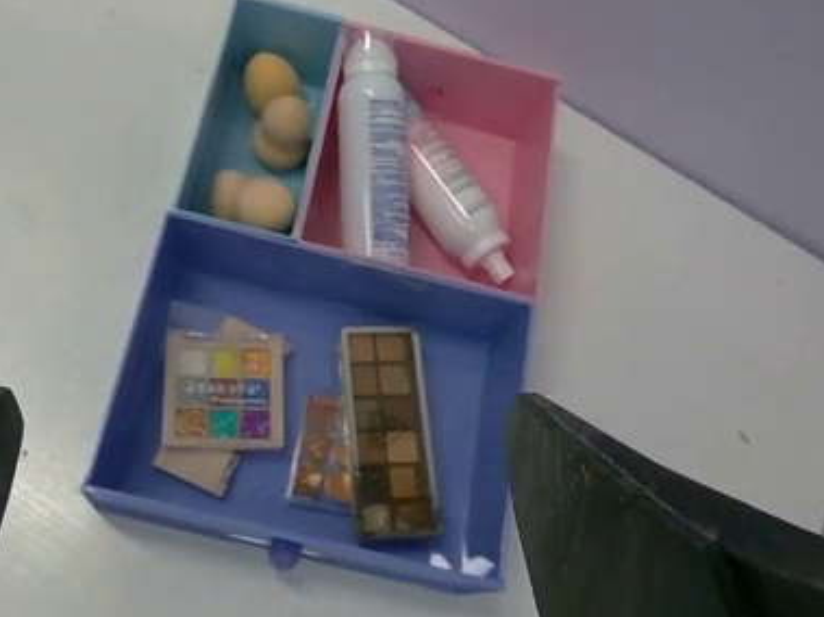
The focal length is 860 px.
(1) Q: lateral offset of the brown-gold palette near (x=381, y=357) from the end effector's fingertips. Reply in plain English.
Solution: I'd say 2.4 inches right.
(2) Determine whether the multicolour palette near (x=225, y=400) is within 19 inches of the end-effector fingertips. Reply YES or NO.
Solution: YES
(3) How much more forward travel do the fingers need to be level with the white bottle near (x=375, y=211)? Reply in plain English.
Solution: The white bottle near (x=375, y=211): 11.9 inches.
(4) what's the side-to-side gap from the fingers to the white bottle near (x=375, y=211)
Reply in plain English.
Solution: Just about 2.2 inches right.
